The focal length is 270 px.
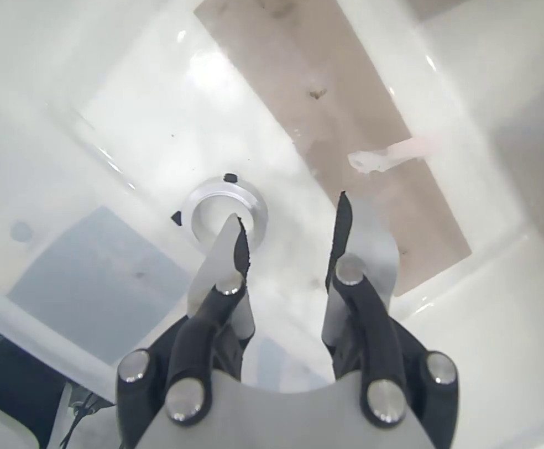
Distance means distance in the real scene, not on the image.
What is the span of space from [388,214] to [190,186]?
0.404 ft

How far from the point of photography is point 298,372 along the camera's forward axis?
220 mm

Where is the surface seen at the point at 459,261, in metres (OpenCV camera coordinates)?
(0.133, 0.027, 0.176)

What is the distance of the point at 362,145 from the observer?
5.80 inches

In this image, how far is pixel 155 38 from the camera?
0.431 feet

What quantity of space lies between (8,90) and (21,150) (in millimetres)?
33

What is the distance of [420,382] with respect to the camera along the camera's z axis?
62 millimetres

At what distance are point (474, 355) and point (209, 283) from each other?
25.0 cm

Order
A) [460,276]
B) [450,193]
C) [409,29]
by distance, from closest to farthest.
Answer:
1. [409,29]
2. [450,193]
3. [460,276]

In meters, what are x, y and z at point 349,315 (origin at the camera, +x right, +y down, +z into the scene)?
(0.023, 0.027, 0.077)

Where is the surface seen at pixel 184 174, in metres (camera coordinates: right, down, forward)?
(-0.051, -0.029, 0.158)

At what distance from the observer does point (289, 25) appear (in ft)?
0.41

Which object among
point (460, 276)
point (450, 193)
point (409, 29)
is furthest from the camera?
point (460, 276)

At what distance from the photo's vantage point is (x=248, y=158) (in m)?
0.15

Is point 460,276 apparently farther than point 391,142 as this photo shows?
Yes

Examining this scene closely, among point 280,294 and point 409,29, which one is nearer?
point 409,29

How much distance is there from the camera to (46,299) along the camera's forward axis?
0.649 ft

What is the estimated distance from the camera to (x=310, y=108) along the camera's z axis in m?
0.14

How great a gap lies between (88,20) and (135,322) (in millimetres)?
191

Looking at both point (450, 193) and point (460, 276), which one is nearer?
point (450, 193)

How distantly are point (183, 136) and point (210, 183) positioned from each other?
0.03m

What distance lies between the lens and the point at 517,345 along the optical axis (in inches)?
8.17

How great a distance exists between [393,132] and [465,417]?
30.1 cm
